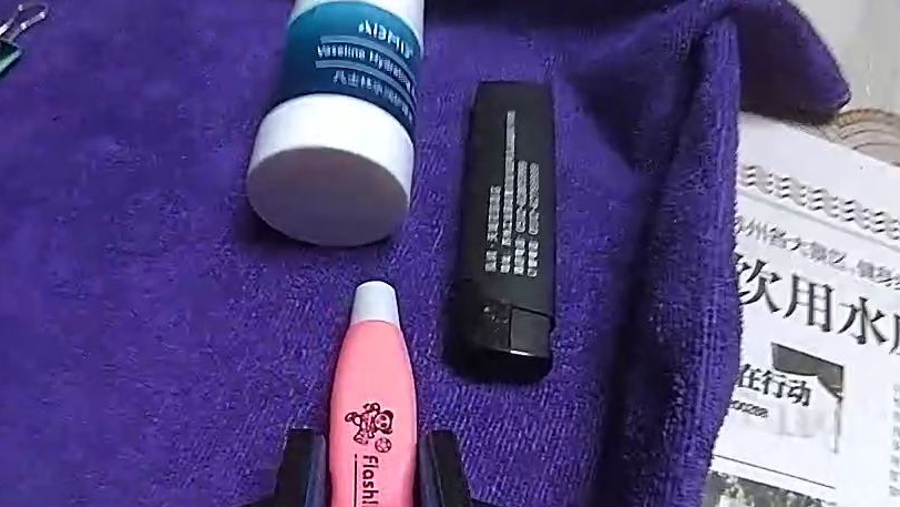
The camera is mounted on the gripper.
The camera is staying still. Which way should the towel located at (91, 318) move so it's centred from side to side in the photo? Answer in JSON.
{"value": "right"}
The black rectangular case located at (501, 231) doesn't move. Which way, right or left, does the towel located at (91, 318) need to travel in the image to reach it? Answer in JSON.
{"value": "right"}
From the camera's view, does the towel located at (91, 318) sit to the right or to the left of the pink flashlight earpick? Answer in JSON.
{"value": "left"}
